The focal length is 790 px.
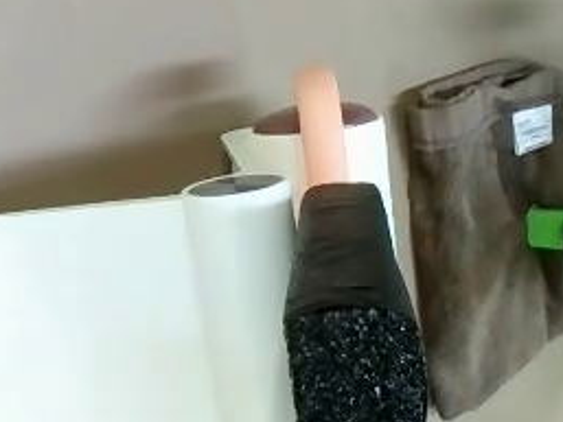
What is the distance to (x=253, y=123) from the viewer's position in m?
0.30

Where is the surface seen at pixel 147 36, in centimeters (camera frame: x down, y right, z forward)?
(-6.0, -4.6, 26.4)

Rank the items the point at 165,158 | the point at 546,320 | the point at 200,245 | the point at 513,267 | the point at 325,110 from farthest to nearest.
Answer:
1. the point at 546,320
2. the point at 513,267
3. the point at 165,158
4. the point at 325,110
5. the point at 200,245

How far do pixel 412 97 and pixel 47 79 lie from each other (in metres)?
0.17

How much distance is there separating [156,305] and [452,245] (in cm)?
18.1

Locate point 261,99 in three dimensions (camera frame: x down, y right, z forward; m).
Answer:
(-0.043, -0.008, 0.299)

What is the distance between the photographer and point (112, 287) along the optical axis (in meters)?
0.20

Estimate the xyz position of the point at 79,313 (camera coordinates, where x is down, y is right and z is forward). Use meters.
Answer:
(0.027, -0.054, 0.206)

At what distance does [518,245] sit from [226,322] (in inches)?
9.64

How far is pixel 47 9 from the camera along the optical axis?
0.782 feet

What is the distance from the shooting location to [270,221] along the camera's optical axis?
178mm

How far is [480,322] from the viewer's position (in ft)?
1.20

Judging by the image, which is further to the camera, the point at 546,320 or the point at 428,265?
the point at 546,320

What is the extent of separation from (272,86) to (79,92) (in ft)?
0.27

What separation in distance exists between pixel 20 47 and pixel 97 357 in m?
0.10

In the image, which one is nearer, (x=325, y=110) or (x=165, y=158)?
(x=325, y=110)

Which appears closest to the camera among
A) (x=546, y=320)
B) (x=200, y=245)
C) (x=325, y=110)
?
(x=200, y=245)

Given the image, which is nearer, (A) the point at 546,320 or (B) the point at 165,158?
(B) the point at 165,158

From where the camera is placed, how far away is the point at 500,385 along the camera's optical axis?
392 mm

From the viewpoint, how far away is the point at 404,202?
0.34 m

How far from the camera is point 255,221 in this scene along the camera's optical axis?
0.579 feet

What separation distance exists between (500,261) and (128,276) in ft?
0.75

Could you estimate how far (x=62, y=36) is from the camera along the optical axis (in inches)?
9.56
